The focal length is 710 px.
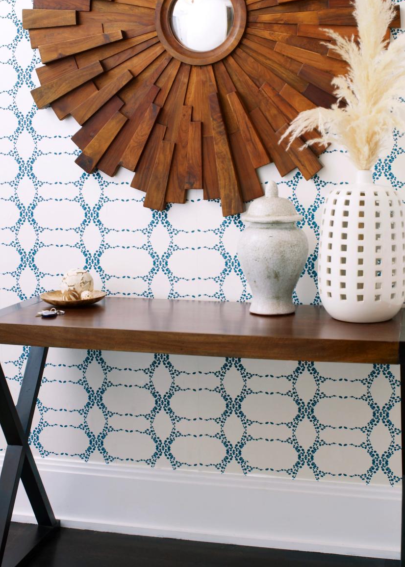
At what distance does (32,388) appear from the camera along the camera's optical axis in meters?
2.37

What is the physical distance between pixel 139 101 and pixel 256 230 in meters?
0.63

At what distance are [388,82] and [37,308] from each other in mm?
1251

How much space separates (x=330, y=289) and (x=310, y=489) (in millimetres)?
721

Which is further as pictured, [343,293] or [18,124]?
[18,124]

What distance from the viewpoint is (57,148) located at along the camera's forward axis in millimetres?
2422

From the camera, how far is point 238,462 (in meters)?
2.37

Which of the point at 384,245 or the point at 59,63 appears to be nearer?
the point at 384,245

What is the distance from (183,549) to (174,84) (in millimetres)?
1474

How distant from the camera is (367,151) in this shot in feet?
6.38

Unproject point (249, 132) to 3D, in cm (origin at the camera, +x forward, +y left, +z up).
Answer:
(218, -15, 47)

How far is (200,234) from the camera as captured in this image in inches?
91.0

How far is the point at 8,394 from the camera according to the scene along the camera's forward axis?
224cm

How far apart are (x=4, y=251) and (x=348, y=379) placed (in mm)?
1261

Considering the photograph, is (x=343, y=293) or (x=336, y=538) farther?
(x=336, y=538)

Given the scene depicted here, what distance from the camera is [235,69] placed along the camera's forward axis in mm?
2166

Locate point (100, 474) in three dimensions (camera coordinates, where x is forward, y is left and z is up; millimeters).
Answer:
(2504, 345, -645)

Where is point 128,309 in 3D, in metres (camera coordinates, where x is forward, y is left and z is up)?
(2.19, 0.22, -0.08)

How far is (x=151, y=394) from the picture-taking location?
245cm

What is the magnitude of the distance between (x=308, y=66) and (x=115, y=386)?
123 cm

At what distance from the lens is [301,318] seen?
202 cm
